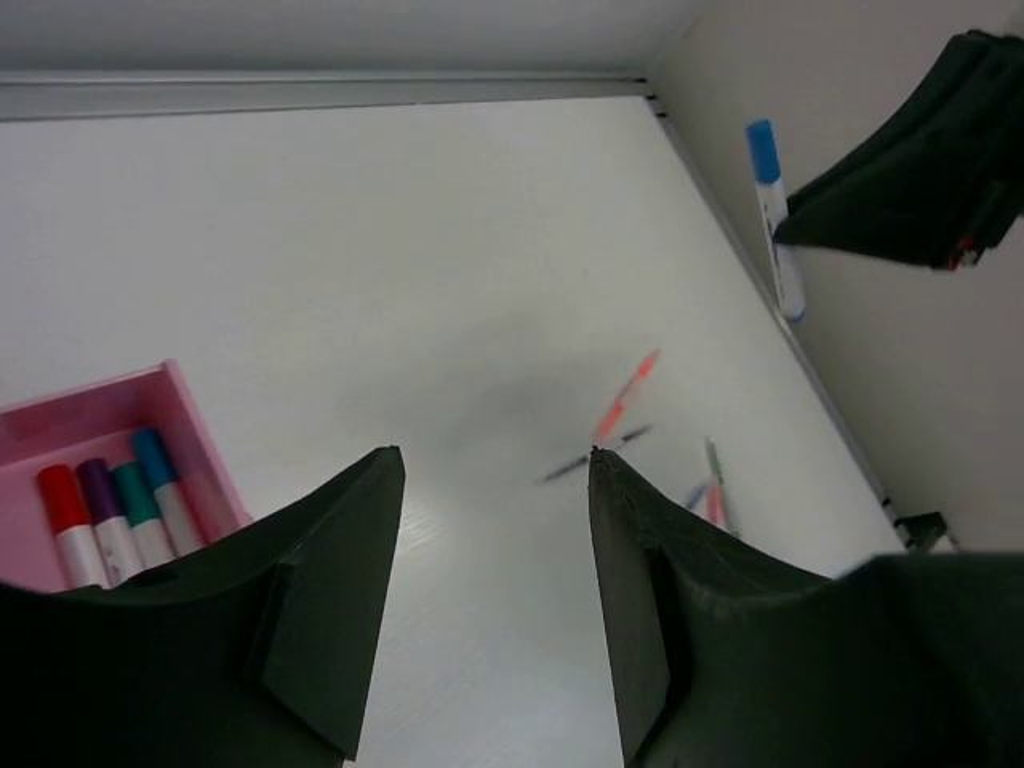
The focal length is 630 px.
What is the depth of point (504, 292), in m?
0.58
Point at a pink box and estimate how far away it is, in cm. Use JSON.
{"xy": [69, 428], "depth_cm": 27.7}
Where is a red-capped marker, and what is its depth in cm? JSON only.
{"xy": [66, 508], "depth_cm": 27.9}
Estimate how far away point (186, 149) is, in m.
0.47
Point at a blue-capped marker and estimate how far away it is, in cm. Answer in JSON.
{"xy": [770, 188], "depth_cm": 33.2}
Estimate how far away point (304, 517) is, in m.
0.10
